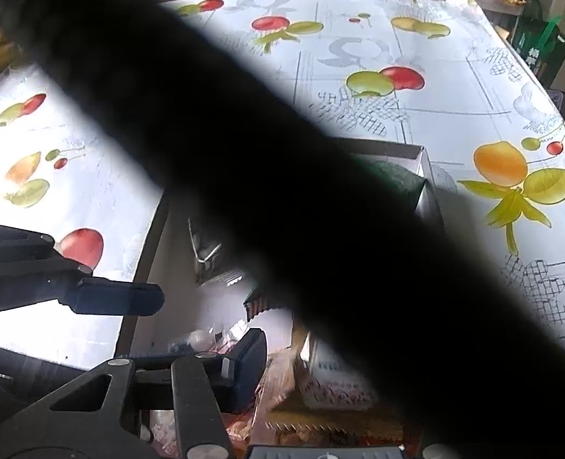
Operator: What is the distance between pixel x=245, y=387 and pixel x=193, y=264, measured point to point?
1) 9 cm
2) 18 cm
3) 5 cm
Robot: 2
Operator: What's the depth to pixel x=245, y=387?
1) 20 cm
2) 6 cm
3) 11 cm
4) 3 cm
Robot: 3
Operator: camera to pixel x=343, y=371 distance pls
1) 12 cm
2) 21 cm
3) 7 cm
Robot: 1
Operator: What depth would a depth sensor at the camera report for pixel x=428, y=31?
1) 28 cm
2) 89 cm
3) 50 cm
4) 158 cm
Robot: 3
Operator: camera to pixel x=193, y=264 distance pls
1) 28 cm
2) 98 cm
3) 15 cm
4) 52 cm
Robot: 1
